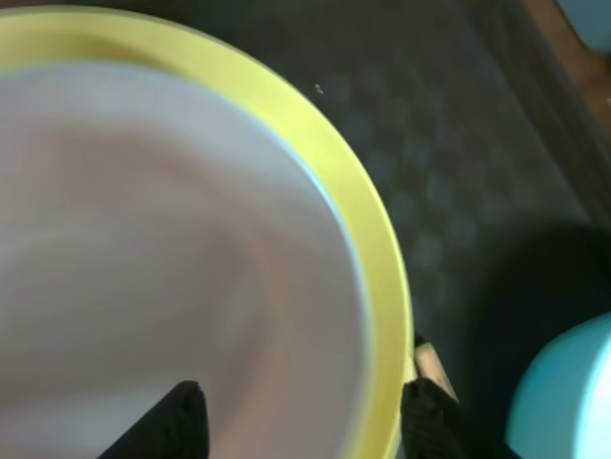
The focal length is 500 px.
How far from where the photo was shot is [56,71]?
14.8 cm

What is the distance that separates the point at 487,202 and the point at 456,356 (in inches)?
2.44

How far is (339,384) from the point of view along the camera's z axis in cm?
15.4

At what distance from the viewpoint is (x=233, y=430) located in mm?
154

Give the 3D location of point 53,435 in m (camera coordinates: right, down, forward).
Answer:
(-0.072, 0.059, 0.141)

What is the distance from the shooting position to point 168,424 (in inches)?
3.20

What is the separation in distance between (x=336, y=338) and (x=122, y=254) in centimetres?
7.3

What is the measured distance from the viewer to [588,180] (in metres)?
0.215

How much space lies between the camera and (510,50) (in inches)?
8.69

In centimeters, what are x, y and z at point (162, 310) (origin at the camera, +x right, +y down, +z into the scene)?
(-4.5, 2.6, 15.8)

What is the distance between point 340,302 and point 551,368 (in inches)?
2.84

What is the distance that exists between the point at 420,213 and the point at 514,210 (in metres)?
0.042

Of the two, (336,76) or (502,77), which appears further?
(502,77)

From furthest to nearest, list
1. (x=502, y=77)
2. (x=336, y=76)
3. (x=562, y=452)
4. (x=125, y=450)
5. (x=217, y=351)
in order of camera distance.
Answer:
(x=502, y=77), (x=336, y=76), (x=217, y=351), (x=562, y=452), (x=125, y=450)

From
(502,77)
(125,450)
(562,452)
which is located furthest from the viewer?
(502,77)

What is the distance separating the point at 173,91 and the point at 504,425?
0.527 ft

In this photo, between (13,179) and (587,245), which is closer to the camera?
(13,179)

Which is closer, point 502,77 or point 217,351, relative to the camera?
point 217,351

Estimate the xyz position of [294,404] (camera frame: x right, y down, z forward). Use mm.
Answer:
(-3, 55, 156)

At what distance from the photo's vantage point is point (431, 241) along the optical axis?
0.618ft

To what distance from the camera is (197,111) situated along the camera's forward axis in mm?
159

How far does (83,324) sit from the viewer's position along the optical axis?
0.493 feet

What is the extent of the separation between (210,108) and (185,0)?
54mm
